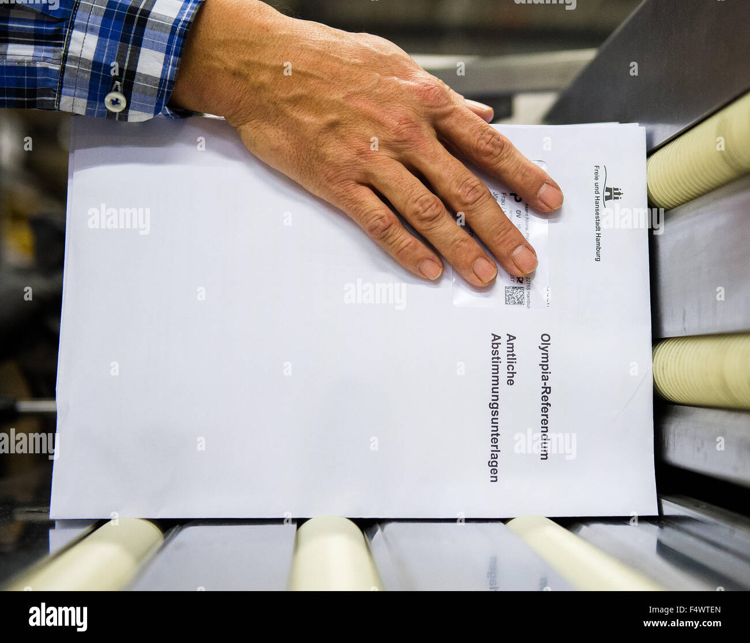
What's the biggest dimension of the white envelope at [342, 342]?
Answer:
Around 32.4 cm
